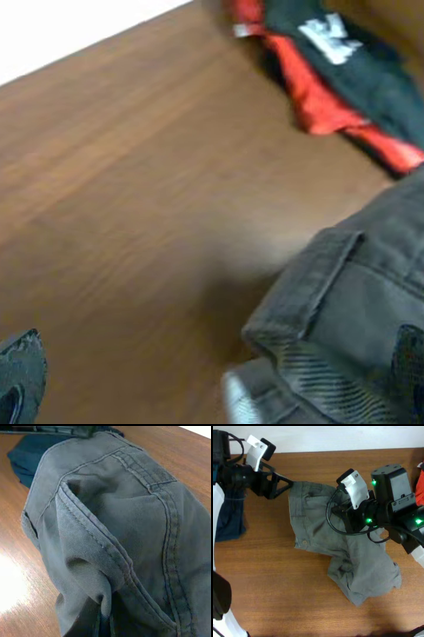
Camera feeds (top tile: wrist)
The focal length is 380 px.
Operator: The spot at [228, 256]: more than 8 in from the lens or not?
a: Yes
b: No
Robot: a
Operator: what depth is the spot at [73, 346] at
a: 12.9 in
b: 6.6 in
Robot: a
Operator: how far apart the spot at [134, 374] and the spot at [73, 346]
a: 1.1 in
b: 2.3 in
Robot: b
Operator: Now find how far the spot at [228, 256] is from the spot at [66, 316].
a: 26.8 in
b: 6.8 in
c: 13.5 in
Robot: b
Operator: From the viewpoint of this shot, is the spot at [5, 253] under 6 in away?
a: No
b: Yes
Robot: a
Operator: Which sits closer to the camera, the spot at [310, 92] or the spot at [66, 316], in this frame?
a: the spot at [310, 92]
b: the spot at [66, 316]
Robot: b
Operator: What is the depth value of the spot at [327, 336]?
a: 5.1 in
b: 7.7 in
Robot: b
